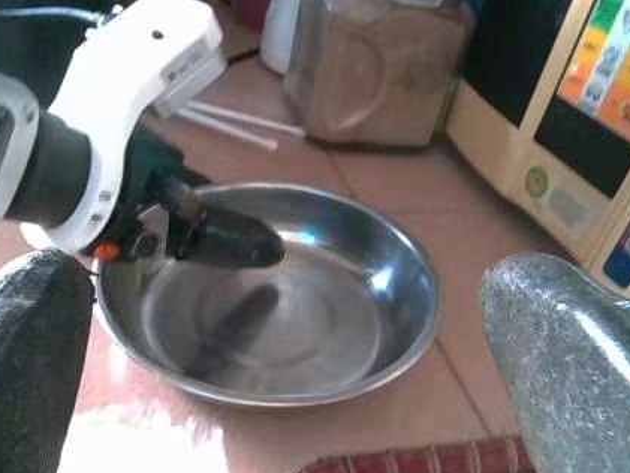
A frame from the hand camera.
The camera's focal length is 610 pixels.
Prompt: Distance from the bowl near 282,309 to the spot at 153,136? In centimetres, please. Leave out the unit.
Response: 11.5

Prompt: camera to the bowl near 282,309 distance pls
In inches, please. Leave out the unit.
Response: 12.6

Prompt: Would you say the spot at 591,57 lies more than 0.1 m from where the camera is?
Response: yep

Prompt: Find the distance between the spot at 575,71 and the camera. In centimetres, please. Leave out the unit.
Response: 35.9

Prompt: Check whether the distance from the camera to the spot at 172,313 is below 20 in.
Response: yep

